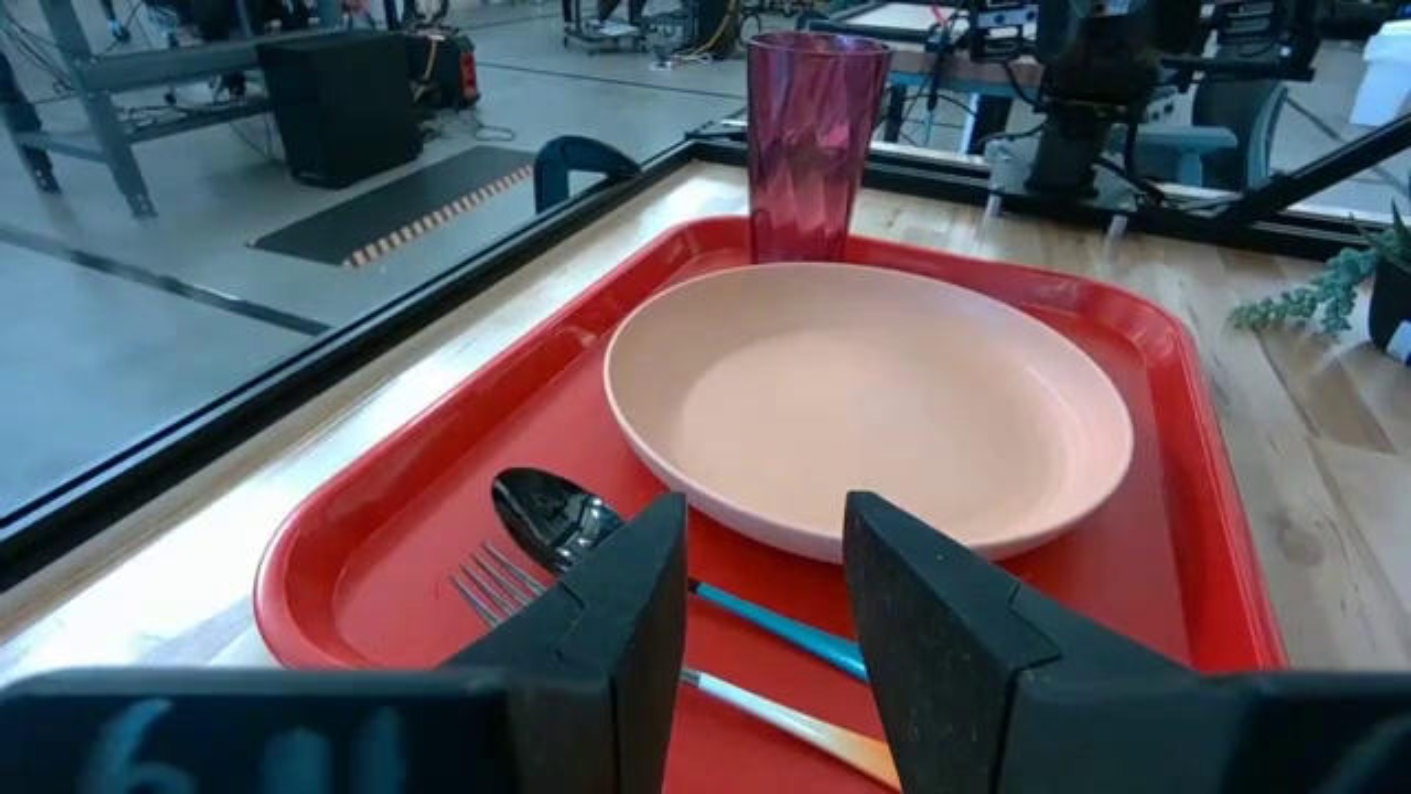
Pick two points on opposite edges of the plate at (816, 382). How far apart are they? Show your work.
Actual size ≈ 23.6 cm
Opposite edges: (614, 412), (1125, 412)
Apparent size = 1125 − 614 = 511 px
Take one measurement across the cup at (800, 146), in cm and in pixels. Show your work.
Actual size ≈ 7.3 cm
Opposite edges: (750, 146), (867, 146)
Apparent size = 867 − 750 = 117 px
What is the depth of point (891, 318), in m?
0.445
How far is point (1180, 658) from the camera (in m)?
0.261
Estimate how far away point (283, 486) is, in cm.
32.2
